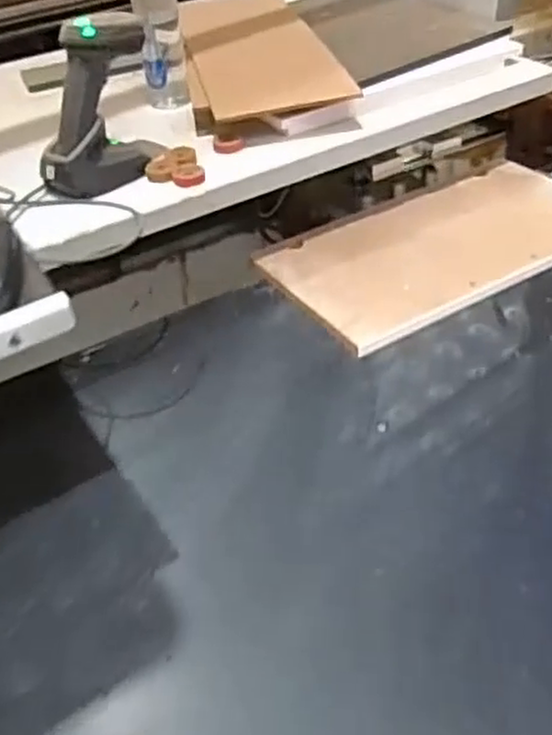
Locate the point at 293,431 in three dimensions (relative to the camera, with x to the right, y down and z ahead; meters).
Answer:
(0.016, 0.061, 0.683)

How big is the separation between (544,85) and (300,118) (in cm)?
37.0

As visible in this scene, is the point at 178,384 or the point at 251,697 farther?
the point at 178,384

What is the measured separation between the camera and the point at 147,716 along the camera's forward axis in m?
0.48

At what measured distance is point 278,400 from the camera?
2.350 ft

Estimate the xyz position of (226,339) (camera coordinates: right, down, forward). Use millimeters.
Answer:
(-55, -30, 803)

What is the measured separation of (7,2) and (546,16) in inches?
53.04

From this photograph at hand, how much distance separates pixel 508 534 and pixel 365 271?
384mm

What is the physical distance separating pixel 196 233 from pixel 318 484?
620 mm

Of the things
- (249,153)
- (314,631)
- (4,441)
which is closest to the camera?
(314,631)

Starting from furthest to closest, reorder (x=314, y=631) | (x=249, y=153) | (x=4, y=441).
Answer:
(x=249, y=153), (x=4, y=441), (x=314, y=631)

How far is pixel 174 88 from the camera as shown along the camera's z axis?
97.9 cm

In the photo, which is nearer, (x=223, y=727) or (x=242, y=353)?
(x=223, y=727)

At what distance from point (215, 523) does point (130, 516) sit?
0.244 feet

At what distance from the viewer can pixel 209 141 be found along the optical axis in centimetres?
88.6

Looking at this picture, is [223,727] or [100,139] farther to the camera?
[100,139]

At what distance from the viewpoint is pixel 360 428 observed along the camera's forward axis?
0.68 m

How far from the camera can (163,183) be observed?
812 millimetres

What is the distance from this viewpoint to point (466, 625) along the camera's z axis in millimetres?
520

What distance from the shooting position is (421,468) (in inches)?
25.16

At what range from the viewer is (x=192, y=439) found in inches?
27.17

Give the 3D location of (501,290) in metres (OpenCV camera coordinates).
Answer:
(0.259, -0.089, 0.831)

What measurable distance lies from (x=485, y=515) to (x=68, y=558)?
34.4 cm
